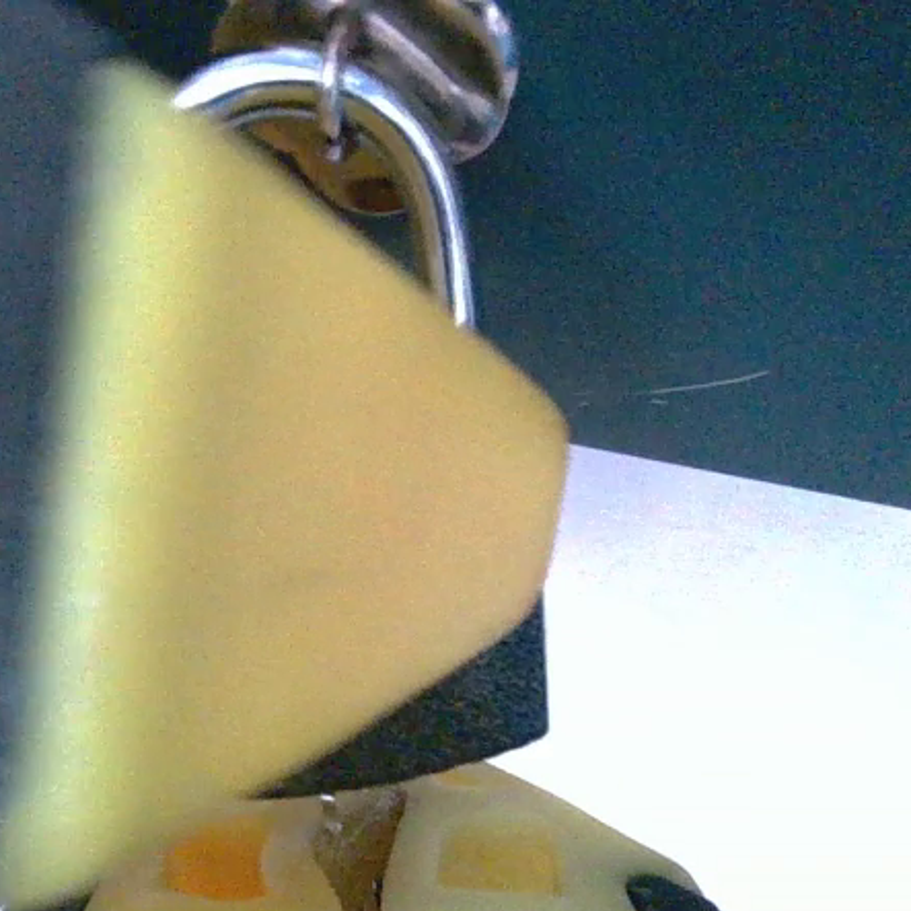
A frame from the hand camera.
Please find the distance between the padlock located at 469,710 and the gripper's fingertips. About 3.7cm straight-line.
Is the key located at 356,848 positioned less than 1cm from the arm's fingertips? No.
